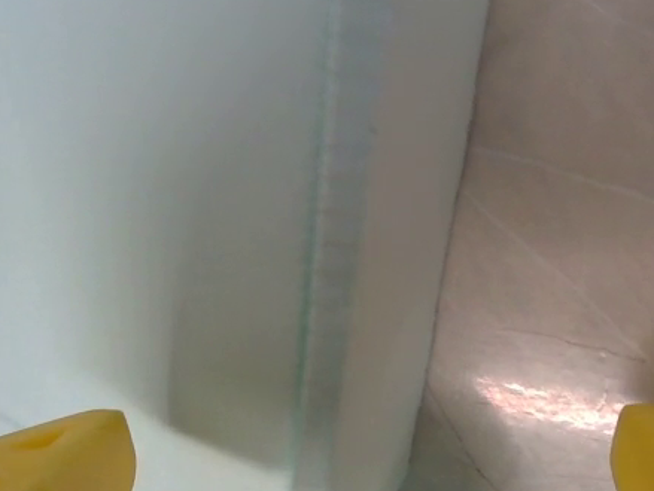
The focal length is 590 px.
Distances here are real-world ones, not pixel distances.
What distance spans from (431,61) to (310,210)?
0.089 ft

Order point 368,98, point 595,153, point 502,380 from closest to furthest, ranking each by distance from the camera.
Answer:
point 368,98, point 595,153, point 502,380

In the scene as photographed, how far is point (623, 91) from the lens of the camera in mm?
86

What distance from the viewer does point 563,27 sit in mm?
88

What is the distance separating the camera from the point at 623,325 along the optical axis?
0.10 metres

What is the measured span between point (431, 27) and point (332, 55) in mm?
17

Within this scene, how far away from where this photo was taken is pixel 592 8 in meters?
0.09

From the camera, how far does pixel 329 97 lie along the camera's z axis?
0.234 feet

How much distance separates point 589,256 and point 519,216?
0.044 ft

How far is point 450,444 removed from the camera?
0.398 ft

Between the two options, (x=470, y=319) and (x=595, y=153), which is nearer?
(x=595, y=153)

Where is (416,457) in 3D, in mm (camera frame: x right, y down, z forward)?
(19, 46, 127)

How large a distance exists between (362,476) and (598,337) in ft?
0.16

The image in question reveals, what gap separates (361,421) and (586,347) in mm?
41

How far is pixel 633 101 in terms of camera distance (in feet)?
0.28

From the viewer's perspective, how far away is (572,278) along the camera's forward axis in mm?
98

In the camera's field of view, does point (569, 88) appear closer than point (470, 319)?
Yes

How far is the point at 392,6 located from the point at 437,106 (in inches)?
0.87

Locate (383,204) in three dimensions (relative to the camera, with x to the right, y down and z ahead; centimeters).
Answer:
(0.8, -0.6, 8.0)

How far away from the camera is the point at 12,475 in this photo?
0.07m

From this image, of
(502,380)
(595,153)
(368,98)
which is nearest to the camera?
(368,98)

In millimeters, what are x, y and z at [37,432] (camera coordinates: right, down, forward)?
(-41, 26, 86)

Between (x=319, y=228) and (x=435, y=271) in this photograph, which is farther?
(x=435, y=271)
